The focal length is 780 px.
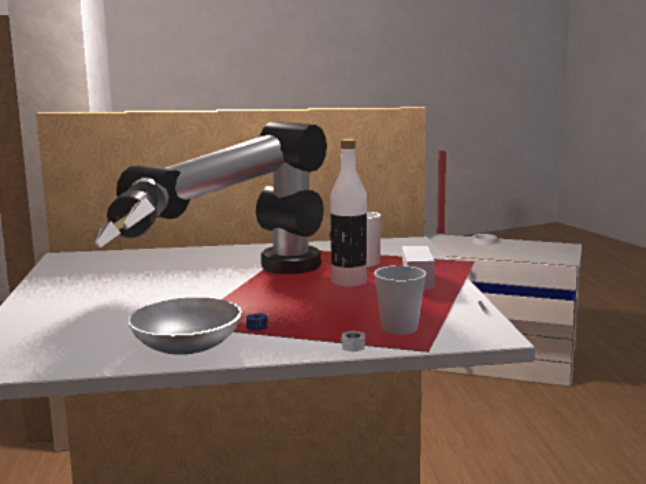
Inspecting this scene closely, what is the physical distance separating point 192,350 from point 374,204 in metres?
0.921

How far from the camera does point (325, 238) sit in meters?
2.091

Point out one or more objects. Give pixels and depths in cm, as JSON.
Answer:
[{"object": "bowl", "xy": [185, 321], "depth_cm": 140.5}, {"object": "cup", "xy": [400, 297], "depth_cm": 133.7}, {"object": "bottle", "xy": [348, 222], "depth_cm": 159.8}]

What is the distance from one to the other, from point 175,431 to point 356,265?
34.10 inches

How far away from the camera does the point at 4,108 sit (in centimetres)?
252.7

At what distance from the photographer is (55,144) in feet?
6.417

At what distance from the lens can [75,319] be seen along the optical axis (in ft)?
4.863

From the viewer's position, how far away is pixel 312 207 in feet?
5.655

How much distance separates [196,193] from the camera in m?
1.662

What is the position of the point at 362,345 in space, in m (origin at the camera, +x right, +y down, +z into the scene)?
(0.065, 0.171, 1.298)

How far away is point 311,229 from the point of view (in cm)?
173.1

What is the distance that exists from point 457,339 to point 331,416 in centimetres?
96.3

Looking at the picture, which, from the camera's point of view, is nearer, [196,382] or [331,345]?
[196,382]

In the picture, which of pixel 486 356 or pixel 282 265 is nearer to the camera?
pixel 486 356

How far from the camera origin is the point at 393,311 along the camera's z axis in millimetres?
1350

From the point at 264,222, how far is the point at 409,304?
50.6cm

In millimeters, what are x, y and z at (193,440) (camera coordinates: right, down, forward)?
(-354, 548, 2195)

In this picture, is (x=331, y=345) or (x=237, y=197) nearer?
(x=331, y=345)
